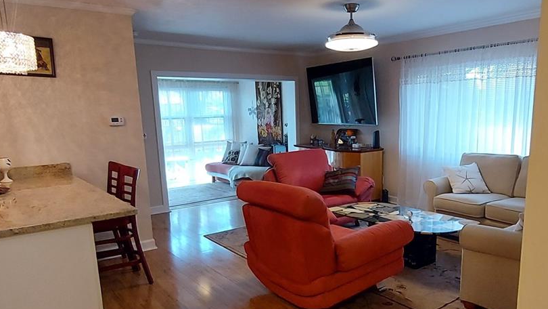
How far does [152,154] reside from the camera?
6151mm

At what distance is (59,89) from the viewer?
12.4 ft

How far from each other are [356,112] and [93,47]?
3796 millimetres

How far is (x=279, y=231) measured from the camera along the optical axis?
2.82 meters

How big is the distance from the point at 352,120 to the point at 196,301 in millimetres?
4215

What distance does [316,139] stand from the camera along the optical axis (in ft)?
24.1

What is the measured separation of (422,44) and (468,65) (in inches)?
30.6

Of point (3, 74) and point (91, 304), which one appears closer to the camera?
point (91, 304)

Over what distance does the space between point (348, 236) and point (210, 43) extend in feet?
13.7

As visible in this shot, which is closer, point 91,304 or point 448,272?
point 91,304

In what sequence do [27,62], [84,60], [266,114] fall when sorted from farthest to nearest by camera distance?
[266,114], [84,60], [27,62]

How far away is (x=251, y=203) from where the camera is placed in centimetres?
304

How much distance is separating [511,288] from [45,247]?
2.58 meters

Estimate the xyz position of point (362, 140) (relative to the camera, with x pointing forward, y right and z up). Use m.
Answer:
(6.69, 1.40, 0.19)

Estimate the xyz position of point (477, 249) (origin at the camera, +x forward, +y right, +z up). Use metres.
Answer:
(2.53, 1.27, -0.59)

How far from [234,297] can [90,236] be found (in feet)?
4.14

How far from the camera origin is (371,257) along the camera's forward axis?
2.76 metres

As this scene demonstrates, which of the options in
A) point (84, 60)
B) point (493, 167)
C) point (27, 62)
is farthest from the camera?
point (493, 167)

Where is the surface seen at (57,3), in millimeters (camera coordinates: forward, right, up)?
(3711, -1705, 1176)

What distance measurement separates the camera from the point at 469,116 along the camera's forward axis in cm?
515

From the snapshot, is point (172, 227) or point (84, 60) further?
point (172, 227)

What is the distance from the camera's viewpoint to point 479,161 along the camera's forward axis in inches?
190

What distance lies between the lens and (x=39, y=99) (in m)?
3.71
